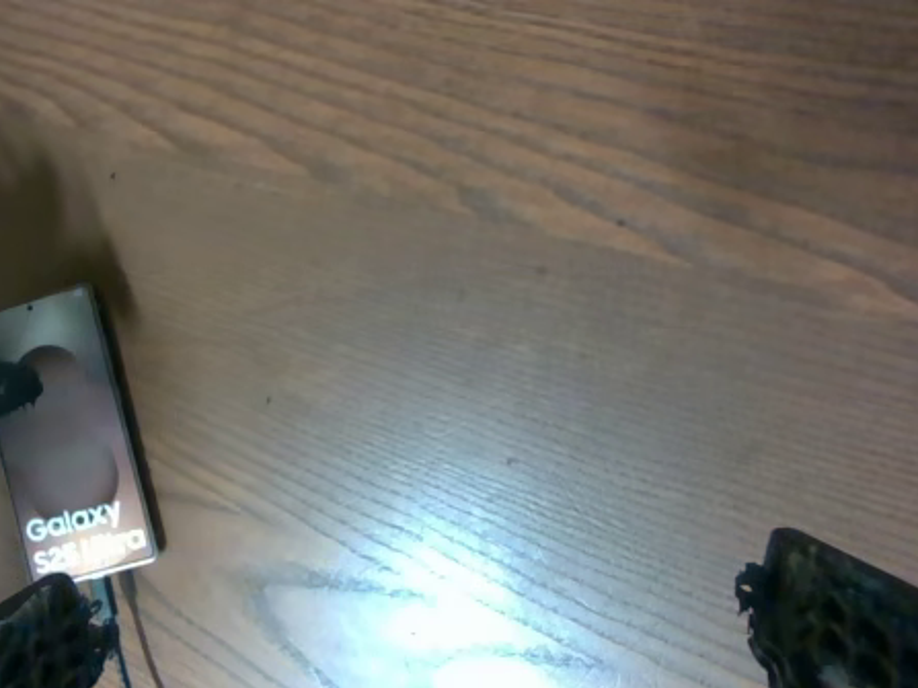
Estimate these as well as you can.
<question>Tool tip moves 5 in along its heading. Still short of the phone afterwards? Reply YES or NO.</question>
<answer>YES</answer>
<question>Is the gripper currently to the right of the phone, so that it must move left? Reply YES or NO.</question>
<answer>YES</answer>
